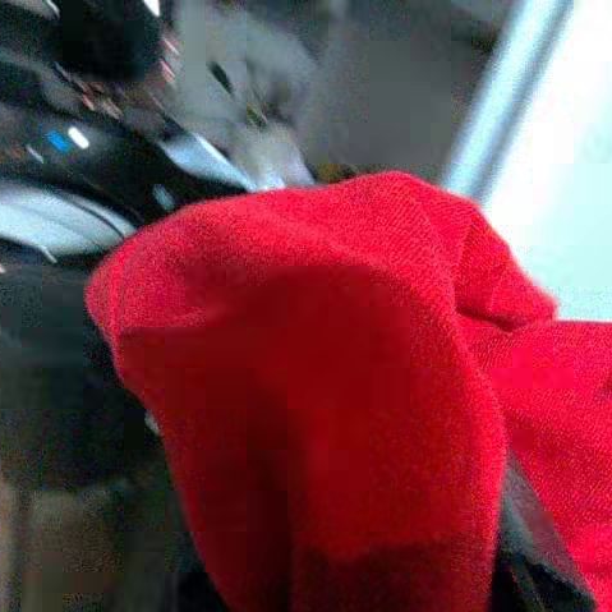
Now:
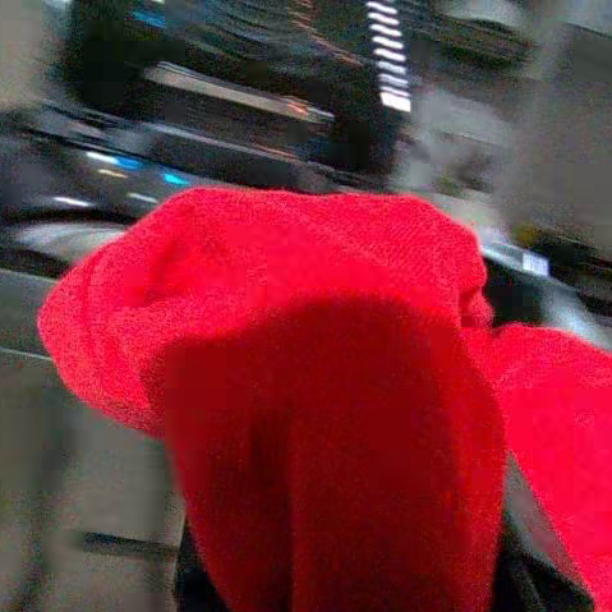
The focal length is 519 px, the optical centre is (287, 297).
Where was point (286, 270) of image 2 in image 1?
moved
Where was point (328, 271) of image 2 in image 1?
moved
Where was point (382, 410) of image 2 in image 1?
on the gripper
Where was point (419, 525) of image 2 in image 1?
on the gripper
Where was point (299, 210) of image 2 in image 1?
on the gripper
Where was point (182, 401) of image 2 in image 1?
on the gripper
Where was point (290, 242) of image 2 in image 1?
moved
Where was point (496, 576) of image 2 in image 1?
on the gripper
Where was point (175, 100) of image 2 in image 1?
out of view
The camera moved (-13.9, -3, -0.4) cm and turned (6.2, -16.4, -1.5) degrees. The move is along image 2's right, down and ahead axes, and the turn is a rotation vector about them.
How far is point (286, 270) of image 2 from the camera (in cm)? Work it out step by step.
Match in image 1: it moved, so can't triangulate
Depth by eye ≈ 6.2 cm
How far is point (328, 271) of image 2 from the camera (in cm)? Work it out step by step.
Match in image 1: it moved, so can't triangulate
Depth by eye ≈ 6.1 cm
